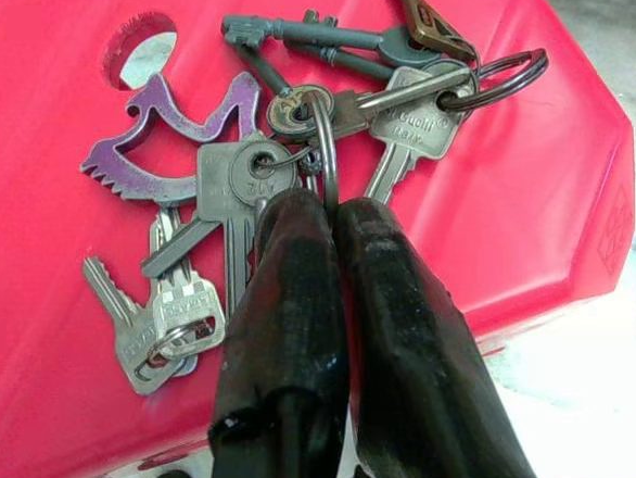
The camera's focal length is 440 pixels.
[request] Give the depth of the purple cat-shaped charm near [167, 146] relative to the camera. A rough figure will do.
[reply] 5 in
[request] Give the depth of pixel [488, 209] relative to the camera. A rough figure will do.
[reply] 4 in
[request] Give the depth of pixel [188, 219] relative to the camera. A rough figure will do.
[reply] 5 in
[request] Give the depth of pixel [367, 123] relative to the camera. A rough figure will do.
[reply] 4 in
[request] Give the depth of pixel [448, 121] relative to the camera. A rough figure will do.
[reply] 4 in
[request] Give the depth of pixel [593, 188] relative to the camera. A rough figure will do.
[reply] 4 in
